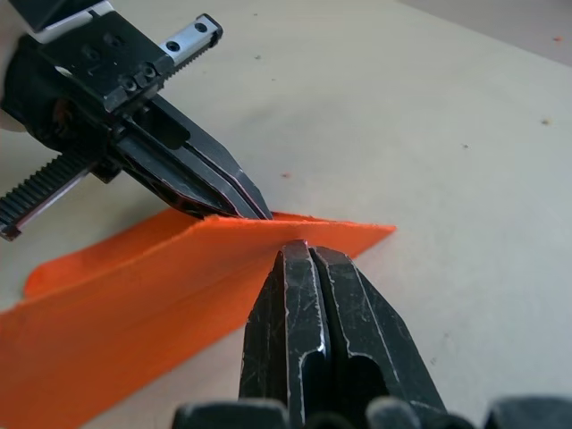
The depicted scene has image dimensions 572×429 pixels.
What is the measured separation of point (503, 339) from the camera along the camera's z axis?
0.407ft

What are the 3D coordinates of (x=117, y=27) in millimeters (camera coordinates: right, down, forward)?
(-62, -68, 127)

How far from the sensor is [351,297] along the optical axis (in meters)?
0.068

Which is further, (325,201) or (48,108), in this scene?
(325,201)

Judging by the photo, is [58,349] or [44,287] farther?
[44,287]

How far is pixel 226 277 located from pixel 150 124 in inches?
3.04

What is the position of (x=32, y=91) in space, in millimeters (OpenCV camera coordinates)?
(-90, -43, 122)

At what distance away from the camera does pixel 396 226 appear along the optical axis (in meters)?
0.158

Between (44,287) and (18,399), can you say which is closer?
(18,399)

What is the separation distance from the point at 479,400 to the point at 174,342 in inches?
4.04

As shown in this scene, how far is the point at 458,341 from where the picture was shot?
125 mm

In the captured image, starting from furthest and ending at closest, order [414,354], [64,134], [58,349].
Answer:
1. [64,134]
2. [58,349]
3. [414,354]

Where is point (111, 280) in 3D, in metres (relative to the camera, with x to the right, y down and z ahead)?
(-0.049, 0.019, 0.097)

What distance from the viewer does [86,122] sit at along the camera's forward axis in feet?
0.421

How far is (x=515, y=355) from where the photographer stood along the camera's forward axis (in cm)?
12.1

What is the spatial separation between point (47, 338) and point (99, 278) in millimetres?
25

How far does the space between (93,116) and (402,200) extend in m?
0.135

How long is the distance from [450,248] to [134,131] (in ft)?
0.454

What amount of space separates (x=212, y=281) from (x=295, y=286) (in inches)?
1.74

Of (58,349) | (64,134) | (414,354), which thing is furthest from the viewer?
(64,134)

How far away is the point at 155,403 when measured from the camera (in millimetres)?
117

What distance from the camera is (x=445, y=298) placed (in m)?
0.136

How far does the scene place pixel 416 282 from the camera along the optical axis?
0.141 metres
